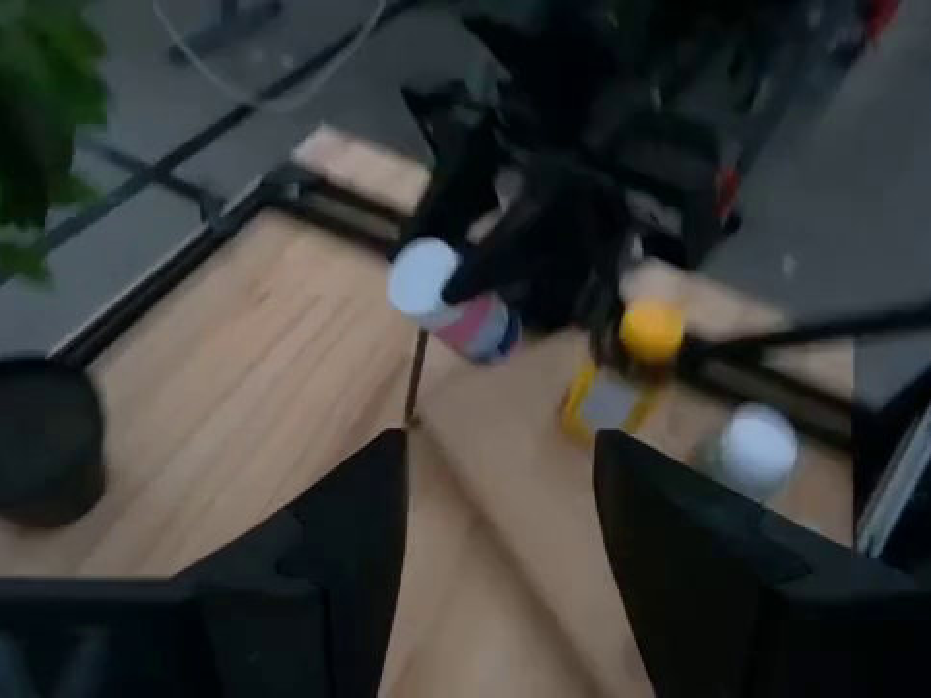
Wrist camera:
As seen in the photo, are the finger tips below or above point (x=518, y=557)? above
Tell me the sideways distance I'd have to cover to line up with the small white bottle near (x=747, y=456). right: 19.8 cm
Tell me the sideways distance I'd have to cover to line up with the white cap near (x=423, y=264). left: 2.4 cm
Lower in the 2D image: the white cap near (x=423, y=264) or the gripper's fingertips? the gripper's fingertips
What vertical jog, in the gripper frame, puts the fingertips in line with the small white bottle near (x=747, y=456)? down: 16.3 cm
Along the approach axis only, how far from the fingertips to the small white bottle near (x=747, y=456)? 29.5 cm
